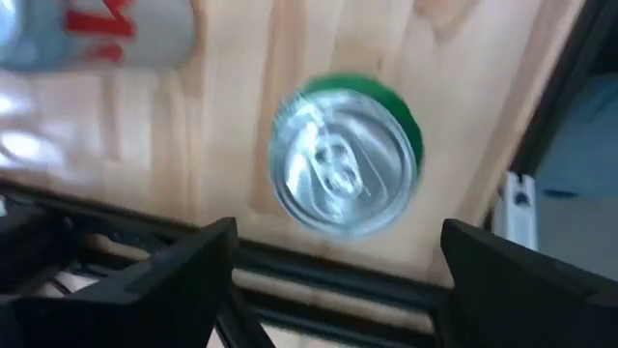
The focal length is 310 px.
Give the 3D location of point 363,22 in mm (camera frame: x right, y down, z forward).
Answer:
(34, -101, 205)

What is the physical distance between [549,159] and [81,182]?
386 millimetres

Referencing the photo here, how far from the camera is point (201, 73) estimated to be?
0.755ft

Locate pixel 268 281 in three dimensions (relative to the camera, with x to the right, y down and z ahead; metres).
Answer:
(-0.038, 0.094, 0.279)

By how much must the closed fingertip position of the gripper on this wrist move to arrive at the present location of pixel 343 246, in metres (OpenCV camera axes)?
(0.017, 0.040, 0.160)

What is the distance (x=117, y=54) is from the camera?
0.16 m

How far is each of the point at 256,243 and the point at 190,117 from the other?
0.388 ft

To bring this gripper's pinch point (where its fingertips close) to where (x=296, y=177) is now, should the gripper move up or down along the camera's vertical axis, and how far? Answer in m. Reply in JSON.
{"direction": "up", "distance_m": 0.019}

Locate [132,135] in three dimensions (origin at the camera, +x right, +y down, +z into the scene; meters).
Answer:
(-0.147, -0.034, 0.255)

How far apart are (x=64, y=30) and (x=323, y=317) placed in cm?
26.6

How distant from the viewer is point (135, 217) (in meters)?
0.27

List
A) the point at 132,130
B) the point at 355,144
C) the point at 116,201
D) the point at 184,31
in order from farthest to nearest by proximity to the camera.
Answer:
the point at 116,201
the point at 132,130
the point at 184,31
the point at 355,144

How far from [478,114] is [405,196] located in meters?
0.14

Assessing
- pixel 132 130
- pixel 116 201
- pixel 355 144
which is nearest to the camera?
pixel 355 144

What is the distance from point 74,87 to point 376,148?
0.851 feet

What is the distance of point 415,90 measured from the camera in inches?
8.51

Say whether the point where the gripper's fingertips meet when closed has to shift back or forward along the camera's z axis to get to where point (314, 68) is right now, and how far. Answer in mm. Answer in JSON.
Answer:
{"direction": "forward", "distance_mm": 110}

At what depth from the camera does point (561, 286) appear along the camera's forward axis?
0.06 meters

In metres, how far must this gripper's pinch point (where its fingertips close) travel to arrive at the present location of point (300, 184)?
0.02

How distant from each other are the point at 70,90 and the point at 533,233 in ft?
1.20

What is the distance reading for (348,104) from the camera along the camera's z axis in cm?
10.4

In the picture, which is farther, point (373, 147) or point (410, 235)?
point (410, 235)

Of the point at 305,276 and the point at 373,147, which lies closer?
the point at 373,147

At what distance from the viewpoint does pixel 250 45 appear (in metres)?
0.22

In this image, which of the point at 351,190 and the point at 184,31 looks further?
the point at 184,31

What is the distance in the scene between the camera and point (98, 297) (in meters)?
0.06

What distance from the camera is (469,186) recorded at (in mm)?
237
